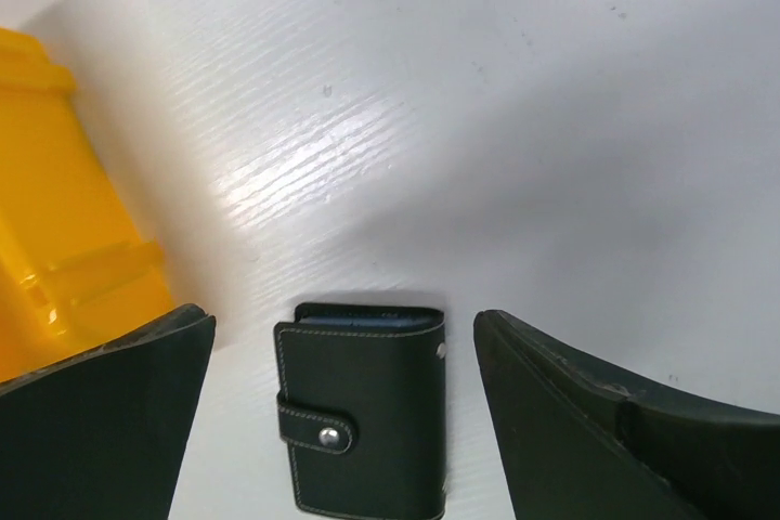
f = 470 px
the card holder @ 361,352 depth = 20.5 centimetres
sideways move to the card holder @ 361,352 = right by 0.8 centimetres
